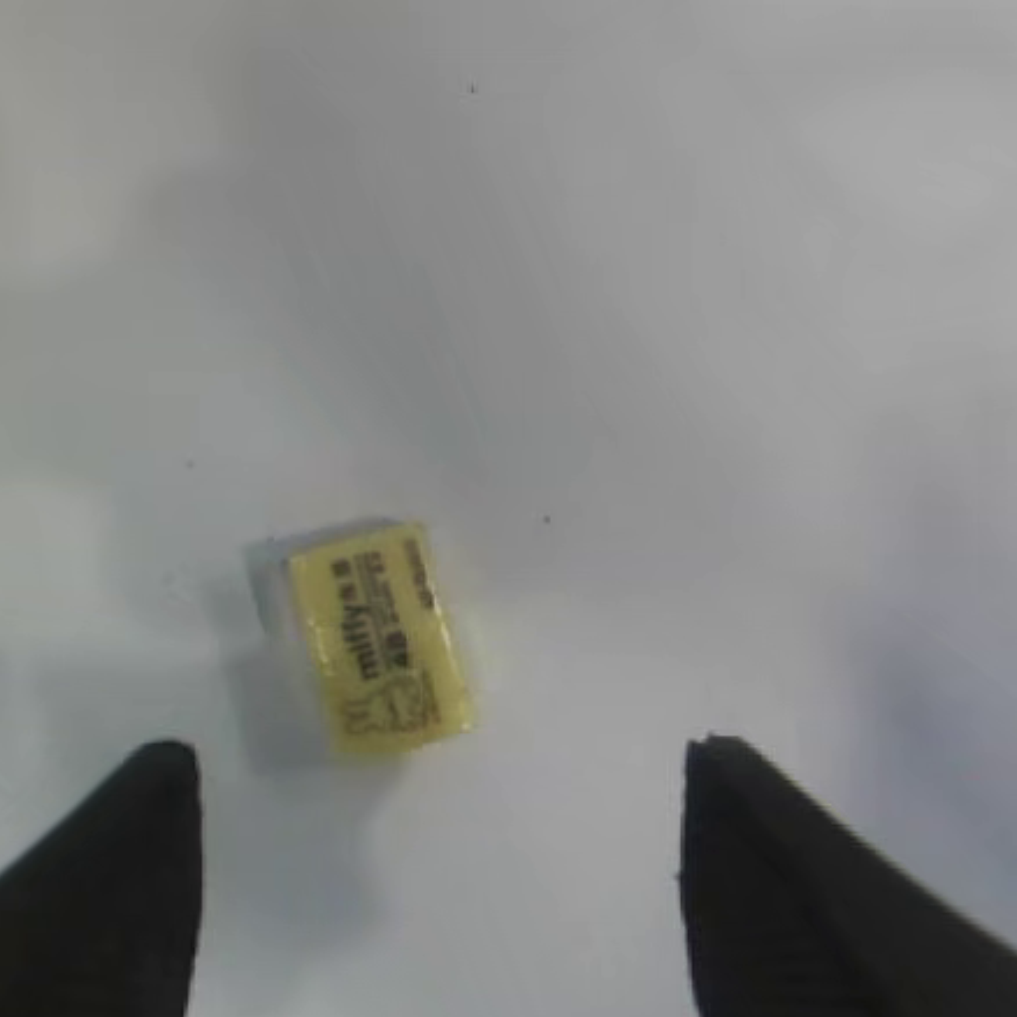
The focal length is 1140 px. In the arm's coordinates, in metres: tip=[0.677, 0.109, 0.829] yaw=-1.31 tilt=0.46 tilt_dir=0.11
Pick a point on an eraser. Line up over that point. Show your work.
Eraser: pixel (368, 644)
Spot straight below the gripper: (413, 756)
Offset right in the picture ≈ -0.008 m
Offset up in the picture ≈ 0.018 m
Picture right, in the arm's axes = (cos(yaw), sin(yaw)) = (cos(-1.31), sin(-1.31)) = (0.258, -0.966)
Picture up, in the arm's axes = (-sin(yaw), cos(yaw)) = (0.966, 0.258)
Move = offset right * picture right + offset up * picture up = -0.008 * (0.258, -0.966) + 0.018 * (0.966, 0.258) = (0.015, 0.012) m
Target = tip + move = (0.677, 0.109) + (0.015, 0.012) = (0.692, 0.121) m
Length of the move = sqrt(0.015^2 + 0.012^2) = 0.019 m
Lined up before the move (within 0.02 m)? 0.019 < 0.02, so yes
